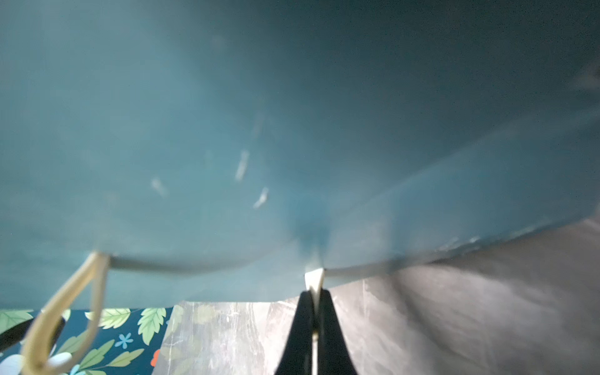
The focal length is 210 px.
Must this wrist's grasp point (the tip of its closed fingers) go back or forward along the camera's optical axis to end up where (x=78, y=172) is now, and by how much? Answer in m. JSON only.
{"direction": "back", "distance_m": 0.062}

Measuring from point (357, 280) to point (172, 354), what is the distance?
389 millimetres

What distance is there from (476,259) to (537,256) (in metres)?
0.017

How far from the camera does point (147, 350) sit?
0.488 m

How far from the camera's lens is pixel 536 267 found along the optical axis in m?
0.071

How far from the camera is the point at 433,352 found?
0.085 meters

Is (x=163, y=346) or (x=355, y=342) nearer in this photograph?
(x=355, y=342)

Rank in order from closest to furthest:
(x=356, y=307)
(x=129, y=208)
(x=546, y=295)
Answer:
(x=129, y=208), (x=546, y=295), (x=356, y=307)

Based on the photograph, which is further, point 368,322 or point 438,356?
point 368,322

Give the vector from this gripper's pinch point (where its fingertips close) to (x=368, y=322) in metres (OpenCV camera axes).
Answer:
(0.033, 0.017, 0.016)

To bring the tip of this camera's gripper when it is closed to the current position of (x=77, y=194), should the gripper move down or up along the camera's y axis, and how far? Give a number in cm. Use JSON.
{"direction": "up", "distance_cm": 4.9}

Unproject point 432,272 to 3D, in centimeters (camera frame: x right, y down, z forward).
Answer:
(5.9, 3.7, 9.6)

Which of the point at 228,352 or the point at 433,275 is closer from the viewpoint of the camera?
the point at 433,275

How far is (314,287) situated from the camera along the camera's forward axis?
90mm

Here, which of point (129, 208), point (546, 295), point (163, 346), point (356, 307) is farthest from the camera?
point (163, 346)

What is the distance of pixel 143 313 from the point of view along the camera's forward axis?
0.494 m

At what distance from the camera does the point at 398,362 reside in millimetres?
94

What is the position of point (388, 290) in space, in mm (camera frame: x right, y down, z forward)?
(43, 51, 108)

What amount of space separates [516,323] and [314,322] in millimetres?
68

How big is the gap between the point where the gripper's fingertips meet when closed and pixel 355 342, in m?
0.043

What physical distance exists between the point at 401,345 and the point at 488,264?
50 millimetres

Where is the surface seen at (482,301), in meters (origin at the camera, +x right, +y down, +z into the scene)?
(0.067, 0.041, 0.079)

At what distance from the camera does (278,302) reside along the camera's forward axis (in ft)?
0.564

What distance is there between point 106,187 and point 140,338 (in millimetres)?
654

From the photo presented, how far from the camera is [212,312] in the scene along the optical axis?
26.4 cm

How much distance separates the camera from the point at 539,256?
7.2cm

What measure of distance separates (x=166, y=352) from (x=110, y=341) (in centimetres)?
20.1
